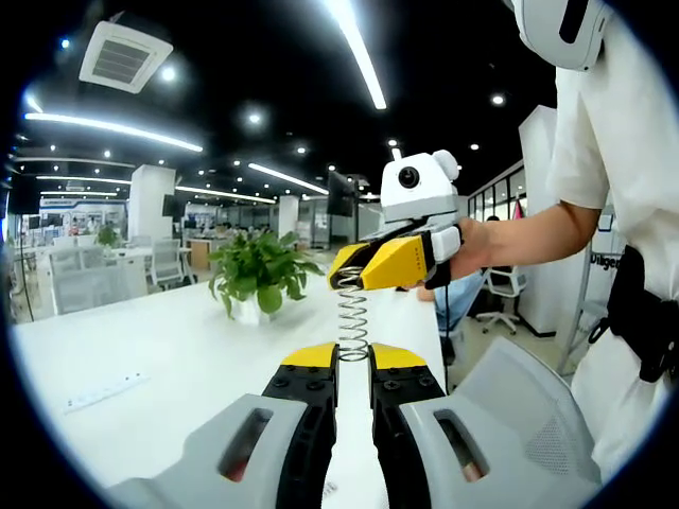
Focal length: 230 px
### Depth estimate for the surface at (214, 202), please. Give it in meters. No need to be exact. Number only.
5.61

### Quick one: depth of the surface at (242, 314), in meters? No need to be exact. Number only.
0.65

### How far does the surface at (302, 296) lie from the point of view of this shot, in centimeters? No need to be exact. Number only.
73

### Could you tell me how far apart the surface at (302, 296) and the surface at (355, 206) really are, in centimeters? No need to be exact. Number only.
163

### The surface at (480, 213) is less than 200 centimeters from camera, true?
No

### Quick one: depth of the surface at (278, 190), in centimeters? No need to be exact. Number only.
596

